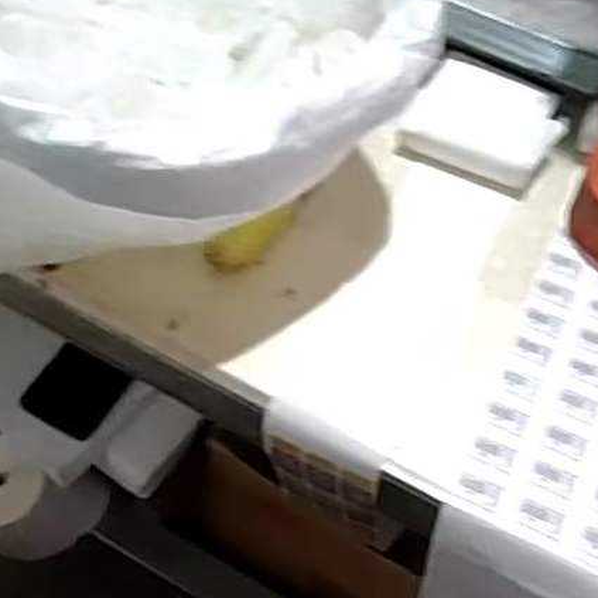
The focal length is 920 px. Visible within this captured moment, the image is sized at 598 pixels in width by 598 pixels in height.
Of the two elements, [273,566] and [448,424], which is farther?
[273,566]

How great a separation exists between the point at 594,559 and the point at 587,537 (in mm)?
12

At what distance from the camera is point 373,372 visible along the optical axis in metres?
0.57

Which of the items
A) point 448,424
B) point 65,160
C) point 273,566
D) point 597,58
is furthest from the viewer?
point 273,566

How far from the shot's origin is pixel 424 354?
0.58m

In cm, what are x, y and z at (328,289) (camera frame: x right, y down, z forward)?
(1.9, -0.7, 60.8)

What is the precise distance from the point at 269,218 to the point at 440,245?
118 millimetres

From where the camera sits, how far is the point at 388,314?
0.60 meters

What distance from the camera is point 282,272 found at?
608 mm

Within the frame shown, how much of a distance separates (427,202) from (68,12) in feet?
0.90

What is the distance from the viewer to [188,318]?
0.58 meters

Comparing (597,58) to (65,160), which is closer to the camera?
(65,160)

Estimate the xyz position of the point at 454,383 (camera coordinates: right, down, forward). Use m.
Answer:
(0.095, 0.052, 0.567)

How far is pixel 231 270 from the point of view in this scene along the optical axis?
1.970 feet

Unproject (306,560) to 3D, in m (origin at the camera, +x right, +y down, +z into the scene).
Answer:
(0.006, 0.256, 0.900)

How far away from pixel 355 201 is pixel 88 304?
0.20 metres

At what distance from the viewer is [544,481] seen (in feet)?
1.73

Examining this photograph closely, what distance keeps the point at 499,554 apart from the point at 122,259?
292 millimetres

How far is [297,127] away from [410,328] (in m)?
0.17

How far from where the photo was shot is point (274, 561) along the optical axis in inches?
35.82

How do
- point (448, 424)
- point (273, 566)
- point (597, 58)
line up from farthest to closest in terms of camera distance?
point (273, 566) > point (597, 58) > point (448, 424)

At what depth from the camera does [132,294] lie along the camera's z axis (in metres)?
0.58
